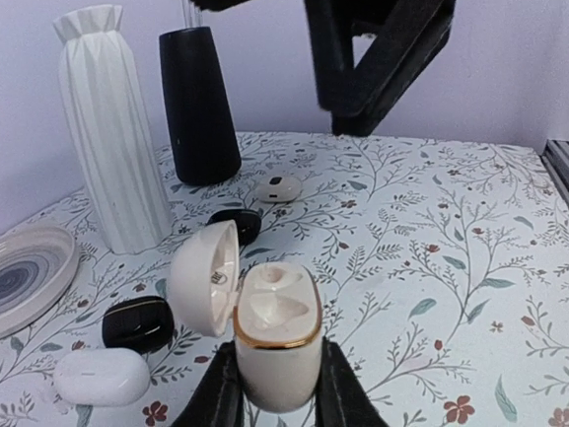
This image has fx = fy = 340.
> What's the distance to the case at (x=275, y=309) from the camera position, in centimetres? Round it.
About 9 centimetres.
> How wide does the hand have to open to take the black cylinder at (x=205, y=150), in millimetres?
About 84 millimetres.
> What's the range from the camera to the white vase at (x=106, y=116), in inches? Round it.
About 10 inches.
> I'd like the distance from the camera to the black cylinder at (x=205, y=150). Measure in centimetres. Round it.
About 44 centimetres.
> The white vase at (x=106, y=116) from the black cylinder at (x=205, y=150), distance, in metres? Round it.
About 0.19 metres.
